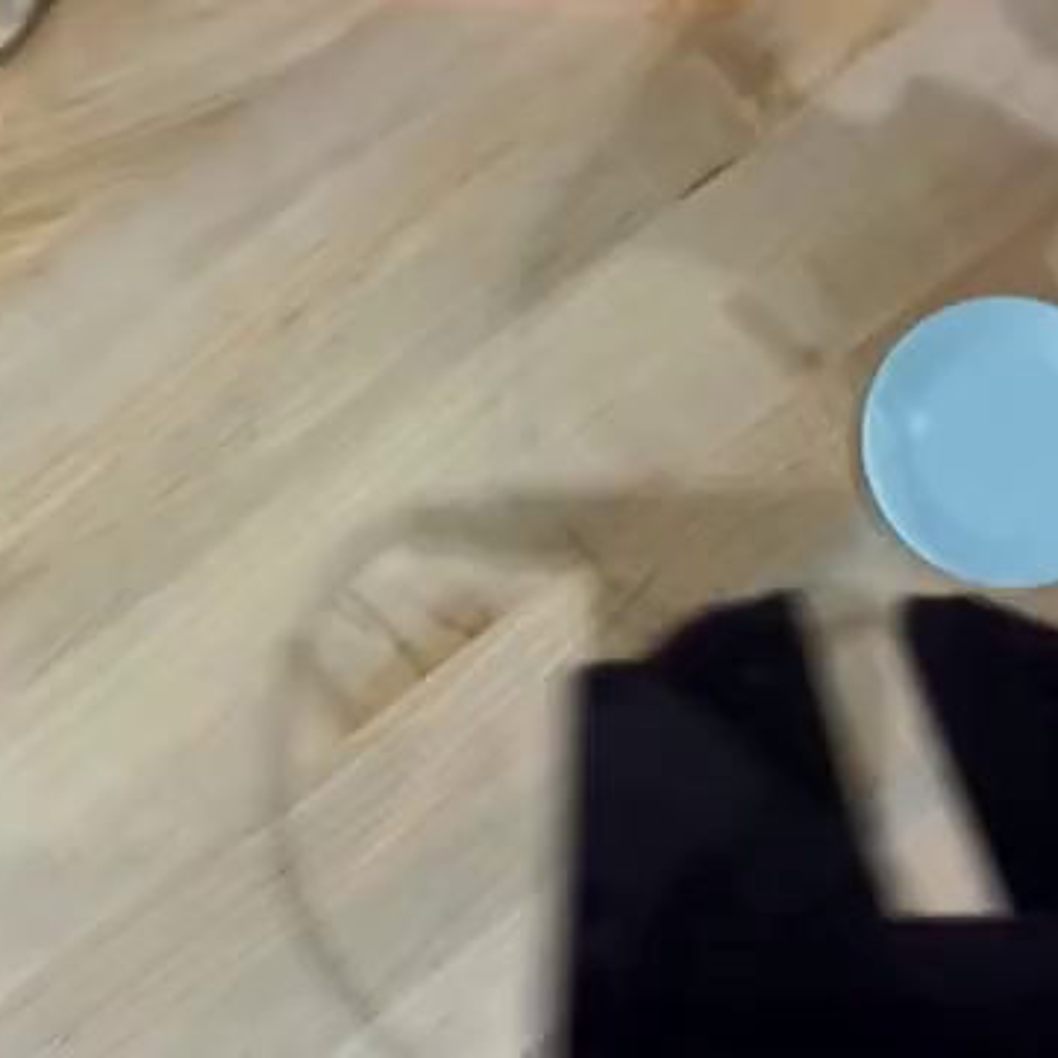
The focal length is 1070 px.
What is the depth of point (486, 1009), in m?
0.41
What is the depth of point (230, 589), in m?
0.42
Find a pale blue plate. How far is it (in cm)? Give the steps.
Location: (1009, 427)
Endpoints: (1008, 298), (1008, 586)
Size in pixels = 586 − 298 = 288 px
Actual size ≈ 11.4 cm
Distance from the camera = focal length × actual size / size in pixels = 1070 × 11.4 / 288 = 42.4 cm
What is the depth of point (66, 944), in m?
0.41
